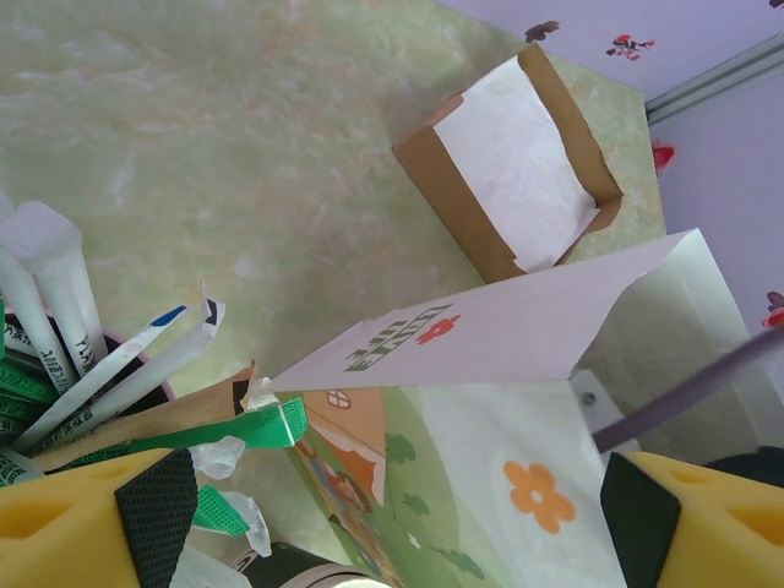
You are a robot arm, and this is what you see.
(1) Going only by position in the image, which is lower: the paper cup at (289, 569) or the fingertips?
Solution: the paper cup at (289, 569)
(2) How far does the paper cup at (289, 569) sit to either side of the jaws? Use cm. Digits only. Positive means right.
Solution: -5.9
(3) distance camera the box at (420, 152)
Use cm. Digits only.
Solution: 43.3
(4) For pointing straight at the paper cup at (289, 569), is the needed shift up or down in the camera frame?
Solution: down
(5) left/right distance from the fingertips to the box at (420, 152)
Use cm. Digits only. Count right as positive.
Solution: 1.7
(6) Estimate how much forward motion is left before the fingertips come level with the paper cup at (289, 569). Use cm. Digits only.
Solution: 8.4
